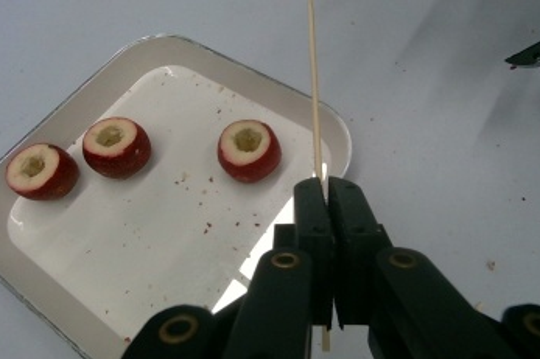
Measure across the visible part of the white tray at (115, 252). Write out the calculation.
Actual span ≈ 15.1 cm
Opposite edges: (34, 311), (268, 78)
Span in the image = √((268 - 34)² + (311 - 78)²) = 330 px
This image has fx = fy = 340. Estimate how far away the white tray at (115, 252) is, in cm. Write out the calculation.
Distance from the camera = focal length · actual span / span in the image = 340 · 15.1 / 330 = 15.6 cm
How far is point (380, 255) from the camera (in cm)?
7.0
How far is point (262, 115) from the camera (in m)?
0.192
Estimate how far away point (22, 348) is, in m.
0.150
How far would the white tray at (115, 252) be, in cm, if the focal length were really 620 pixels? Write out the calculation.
Distance from the camera = focal length · actual span / span in the image = 620 · 15.1 / 330 = 28.4 cm
